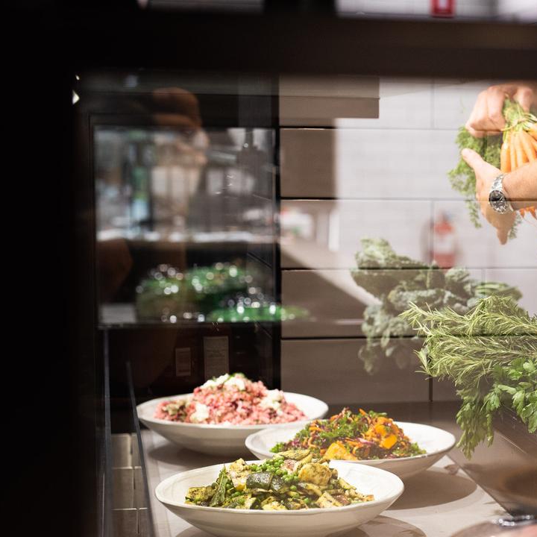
> Measure the white ceramic bowl @ (281, 520) for me, longest side. Give it in m.
0.33
> I'm curious how long the white plate @ (394, 465) is. Give it in m.
0.29
